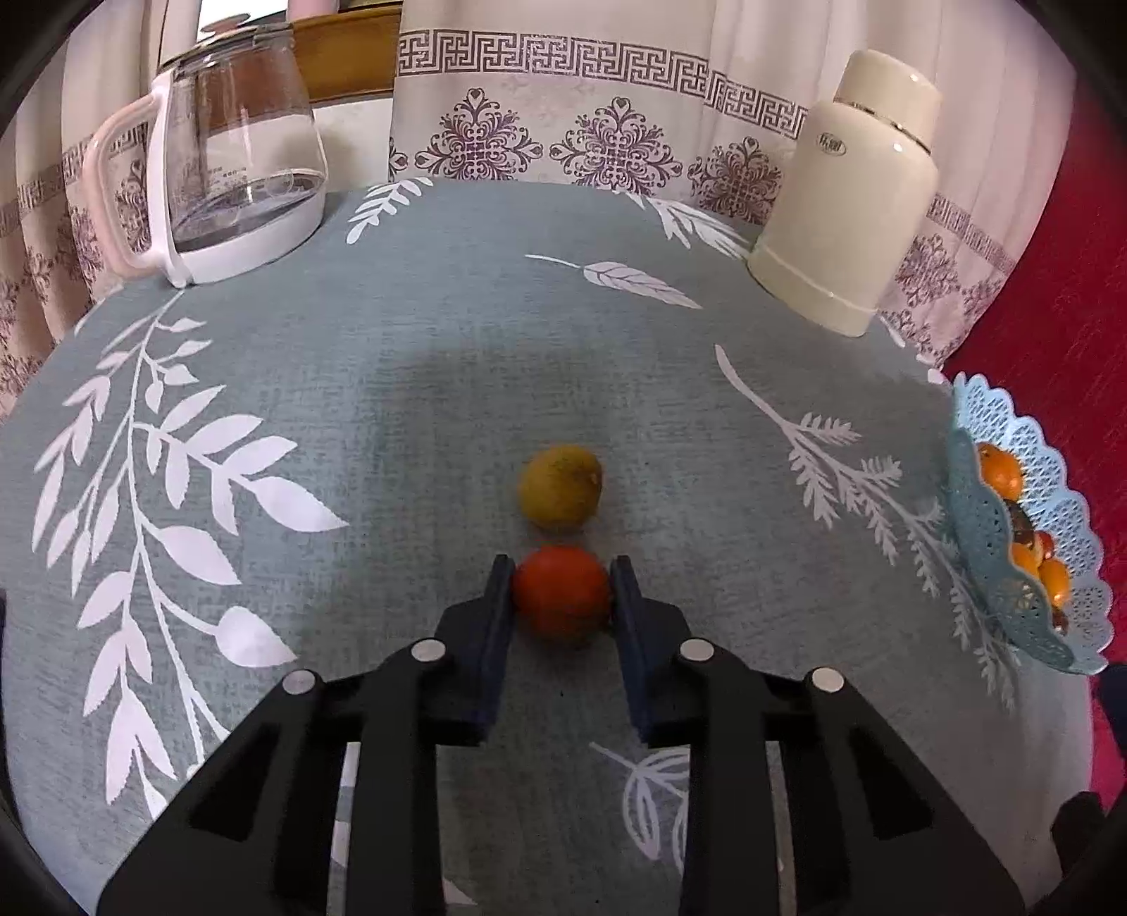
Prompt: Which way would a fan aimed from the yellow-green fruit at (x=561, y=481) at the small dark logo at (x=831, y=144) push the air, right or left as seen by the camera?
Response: right

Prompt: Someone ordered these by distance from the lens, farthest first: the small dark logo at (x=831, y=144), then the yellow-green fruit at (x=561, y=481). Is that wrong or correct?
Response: correct

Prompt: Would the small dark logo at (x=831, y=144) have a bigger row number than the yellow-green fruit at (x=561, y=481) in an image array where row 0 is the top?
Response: no

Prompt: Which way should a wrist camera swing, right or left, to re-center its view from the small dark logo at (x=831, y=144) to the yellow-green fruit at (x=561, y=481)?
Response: left

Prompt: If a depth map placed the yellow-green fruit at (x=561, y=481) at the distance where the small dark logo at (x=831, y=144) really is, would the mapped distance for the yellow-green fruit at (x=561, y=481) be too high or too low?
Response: too high

